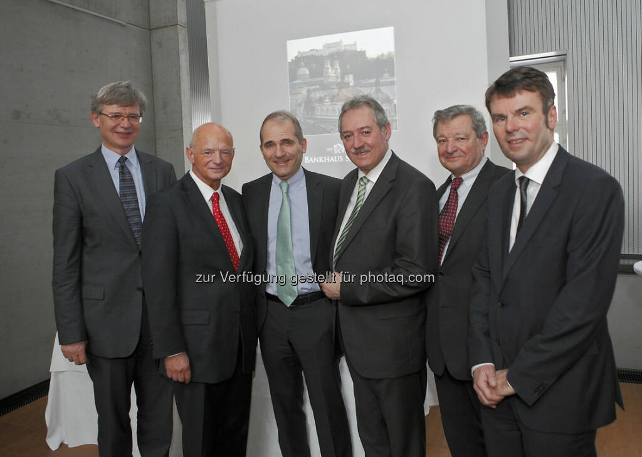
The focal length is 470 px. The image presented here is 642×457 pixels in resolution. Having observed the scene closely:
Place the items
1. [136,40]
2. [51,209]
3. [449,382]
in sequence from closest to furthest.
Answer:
[449,382] < [51,209] < [136,40]

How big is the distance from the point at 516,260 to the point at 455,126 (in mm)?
910

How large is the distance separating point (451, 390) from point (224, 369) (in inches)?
41.2

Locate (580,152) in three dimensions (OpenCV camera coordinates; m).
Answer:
(2.42, -0.71, 4.40)

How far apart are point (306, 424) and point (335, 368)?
0.40 meters

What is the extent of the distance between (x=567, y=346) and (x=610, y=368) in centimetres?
18

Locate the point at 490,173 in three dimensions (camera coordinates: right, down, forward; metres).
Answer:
(0.74, -0.24, 2.07)

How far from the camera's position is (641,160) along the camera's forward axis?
423 centimetres

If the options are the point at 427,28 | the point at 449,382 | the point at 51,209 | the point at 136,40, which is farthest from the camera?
the point at 136,40

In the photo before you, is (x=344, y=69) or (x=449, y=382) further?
(x=344, y=69)

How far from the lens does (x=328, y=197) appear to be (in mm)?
2414

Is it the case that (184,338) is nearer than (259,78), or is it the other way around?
(184,338)

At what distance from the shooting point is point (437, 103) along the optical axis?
3.80 meters

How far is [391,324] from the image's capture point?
81.9 inches

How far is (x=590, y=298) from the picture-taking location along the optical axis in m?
1.42

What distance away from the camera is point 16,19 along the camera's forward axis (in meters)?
4.19

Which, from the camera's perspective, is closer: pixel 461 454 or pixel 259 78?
pixel 461 454

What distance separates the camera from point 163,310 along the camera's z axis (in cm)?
209

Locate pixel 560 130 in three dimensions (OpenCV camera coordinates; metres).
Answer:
(2.28, -0.94, 4.49)

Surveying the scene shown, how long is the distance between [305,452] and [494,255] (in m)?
1.47

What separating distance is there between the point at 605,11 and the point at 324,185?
3.52 metres

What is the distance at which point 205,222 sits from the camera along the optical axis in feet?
7.13

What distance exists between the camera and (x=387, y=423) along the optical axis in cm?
210
